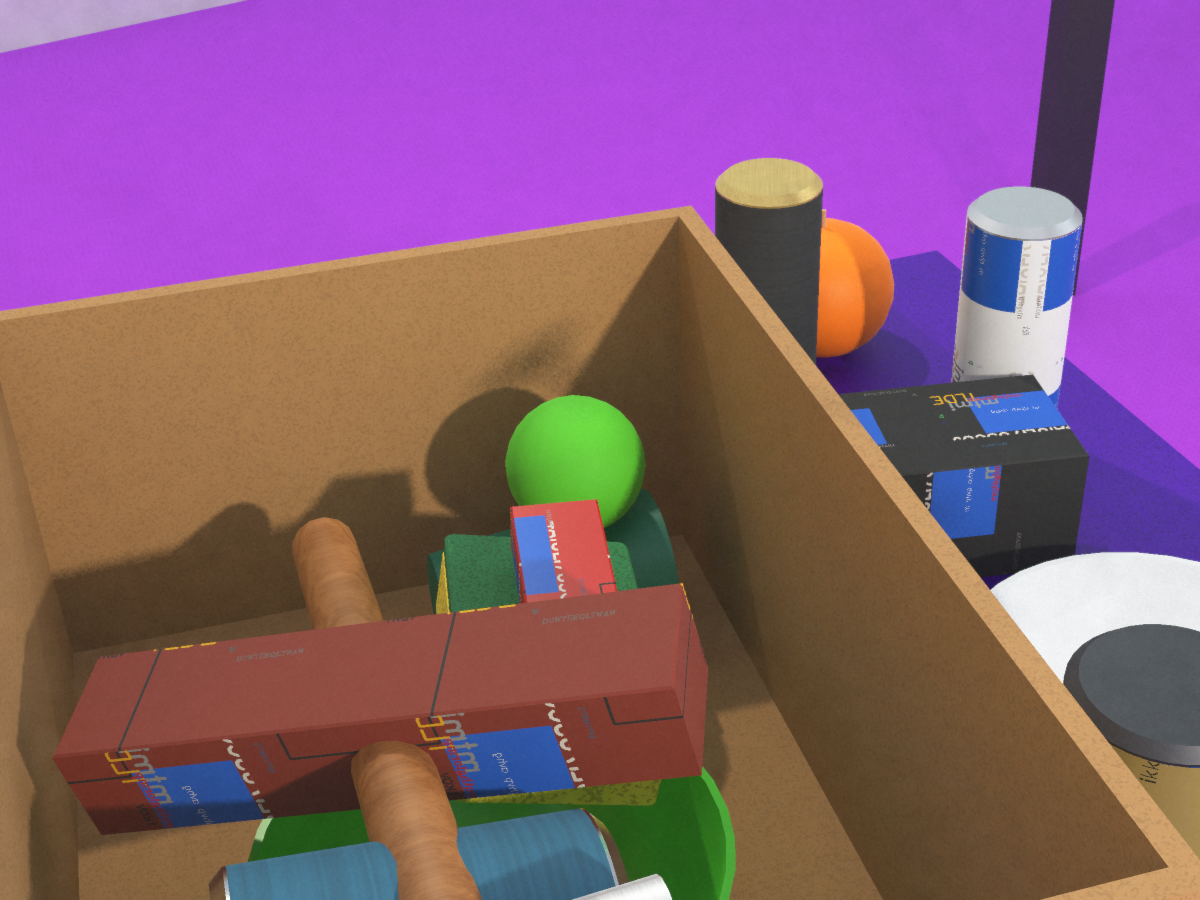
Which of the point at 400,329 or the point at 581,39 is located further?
the point at 581,39

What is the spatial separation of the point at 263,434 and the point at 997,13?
2.949 metres

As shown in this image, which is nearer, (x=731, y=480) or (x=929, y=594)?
(x=929, y=594)

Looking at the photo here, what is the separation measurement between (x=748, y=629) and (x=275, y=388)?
0.225 m

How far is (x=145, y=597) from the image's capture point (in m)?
0.745

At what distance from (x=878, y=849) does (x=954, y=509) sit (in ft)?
0.634

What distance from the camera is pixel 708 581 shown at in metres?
0.776

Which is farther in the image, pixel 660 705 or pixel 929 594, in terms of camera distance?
pixel 929 594

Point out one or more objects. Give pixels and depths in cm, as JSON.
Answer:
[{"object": "box", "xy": [392, 683], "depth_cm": 51.3}, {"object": "ball", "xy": [576, 456], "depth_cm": 66.2}]

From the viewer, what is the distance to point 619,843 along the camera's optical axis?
0.619 meters

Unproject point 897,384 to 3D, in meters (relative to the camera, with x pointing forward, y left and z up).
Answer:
(0.923, -0.162, 0.036)

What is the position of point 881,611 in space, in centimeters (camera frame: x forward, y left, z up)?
(56.5, -9.4, -5.4)

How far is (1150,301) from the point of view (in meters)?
2.364

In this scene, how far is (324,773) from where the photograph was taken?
0.519 metres

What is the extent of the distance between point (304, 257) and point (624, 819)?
6.723 feet

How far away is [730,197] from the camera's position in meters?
0.823

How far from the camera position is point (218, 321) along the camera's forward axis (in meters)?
0.685

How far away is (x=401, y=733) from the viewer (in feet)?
1.655
